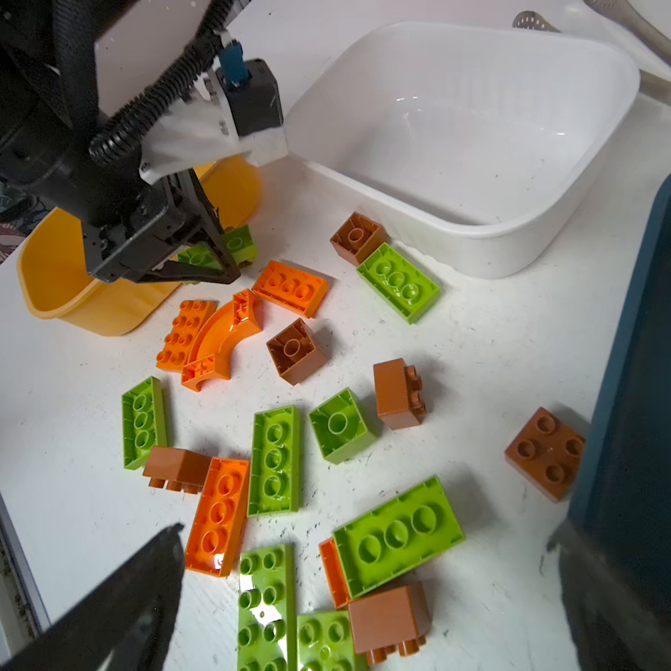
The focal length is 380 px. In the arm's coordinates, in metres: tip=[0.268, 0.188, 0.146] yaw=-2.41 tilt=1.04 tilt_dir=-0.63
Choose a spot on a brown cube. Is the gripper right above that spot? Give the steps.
Brown cube: at (547, 448)
Where the gripper would land: (443, 555)
Gap right in the picture ≈ 0.057 m
Gap up in the picture ≈ 0.044 m
Picture right, in the arm's axes = (cos(yaw), sin(yaw)) = (cos(-2.41), sin(-2.41)) = (-0.744, -0.668)
Picture up, in the arm's axes = (-sin(yaw), cos(yaw)) = (0.668, -0.744)
Move = gap right × picture right + gap up × picture up = 0.057 × (-0.744, -0.668) + 0.044 × (0.668, -0.744) = (-0.013, -0.071) m
Goal = tip + move = (0.268, 0.188) + (-0.013, -0.071) = (0.255, 0.117) m
Length of the move = √((-0.013)² + (-0.071)²) = 0.072 m
Lined up (within 0.02 m)? 0.072 ≥ 0.02, so no
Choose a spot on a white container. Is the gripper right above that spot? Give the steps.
White container: at (457, 122)
Where the gripper would land: (443, 555)
Gap right in the picture ≈ 0.045 m
Gap up in the picture ≈ 0.322 m
Picture right, in the arm's axes = (cos(yaw), sin(yaw)) = (cos(-2.41), sin(-2.41)) = (-0.744, -0.668)
Picture up, in the arm's axes = (-sin(yaw), cos(yaw)) = (0.668, -0.744)
Move = gap right × picture right + gap up × picture up = 0.045 × (-0.744, -0.668) + 0.322 × (0.668, -0.744) = (0.182, -0.270) m
Goal = tip + move = (0.268, 0.188) + (0.182, -0.270) = (0.450, -0.082) m
Length of the move = √(0.182² + (-0.270)²) = 0.326 m
Lined up (within 0.02 m)? 0.326 ≥ 0.02, so no
